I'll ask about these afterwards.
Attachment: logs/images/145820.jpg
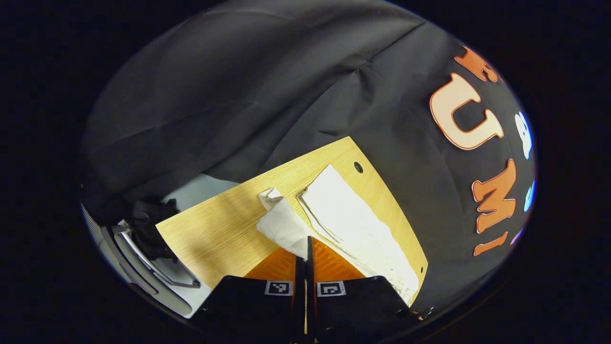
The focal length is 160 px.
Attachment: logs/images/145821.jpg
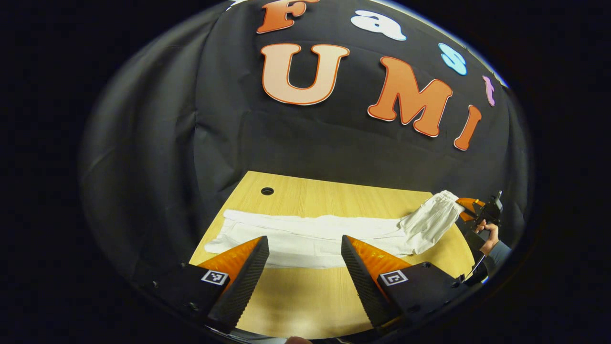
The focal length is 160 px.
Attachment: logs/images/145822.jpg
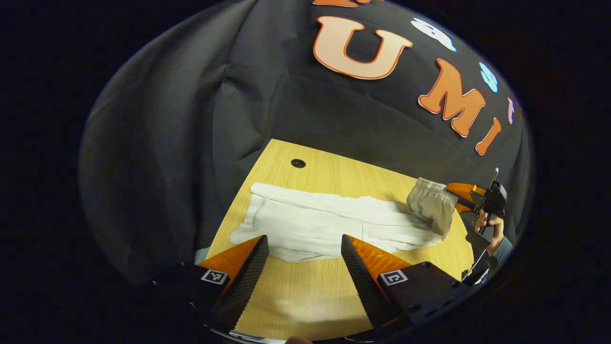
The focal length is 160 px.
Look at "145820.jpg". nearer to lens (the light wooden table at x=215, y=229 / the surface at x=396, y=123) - the light wooden table at x=215, y=229
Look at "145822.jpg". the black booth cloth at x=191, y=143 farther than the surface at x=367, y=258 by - 32 cm
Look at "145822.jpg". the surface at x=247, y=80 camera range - 39 cm
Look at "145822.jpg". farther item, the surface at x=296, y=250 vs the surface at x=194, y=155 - the surface at x=194, y=155
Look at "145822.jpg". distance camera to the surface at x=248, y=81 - 40 cm
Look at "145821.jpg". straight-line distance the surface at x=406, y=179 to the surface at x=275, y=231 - 70 cm
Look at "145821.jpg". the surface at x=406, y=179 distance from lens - 68 cm
